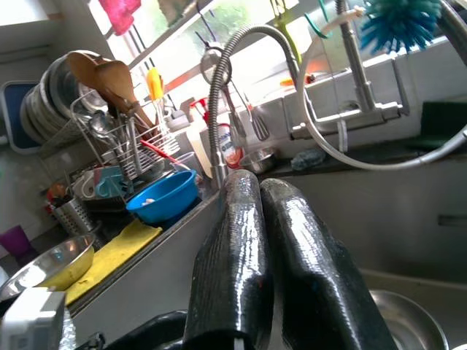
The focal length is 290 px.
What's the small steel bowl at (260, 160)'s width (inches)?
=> roughly 2.9 inches
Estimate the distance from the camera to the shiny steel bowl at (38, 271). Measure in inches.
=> roughly 22.3 inches
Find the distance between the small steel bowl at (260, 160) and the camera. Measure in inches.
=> roughly 23.3 inches
